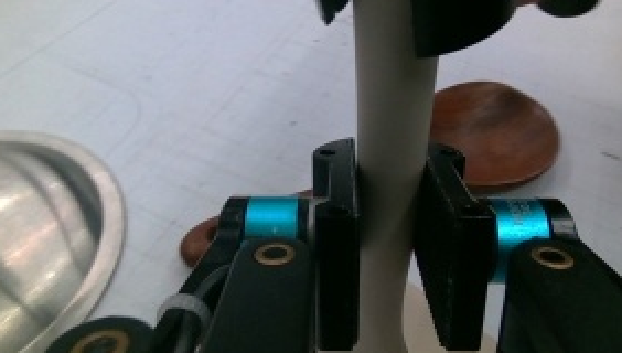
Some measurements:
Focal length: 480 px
**How far away from the viewer does the brown spoon at (492,129) sit?
1. 26 centimetres 2. 40 centimetres**
1

**How far away from the viewer does pixel (40,318) sit?
1. 20 centimetres 2. 42 centimetres**
1

**How far away from the viewer does pixel (16,45) sit?
1. 19 centimetres 2. 32 centimetres 3. 12 centimetres 4. 52 centimetres**
2

**How far away from the viewer does pixel (495,219) sit?
1. 4 centimetres 2. 15 centimetres 3. 8 centimetres**
3

**How far away from the viewer does pixel (270,179) sit?
1. 47 centimetres 2. 25 centimetres**
2

**How far away from the viewer does pixel (325,131) sit?
1. 95 centimetres 2. 27 centimetres 3. 51 centimetres 4. 176 centimetres**
2

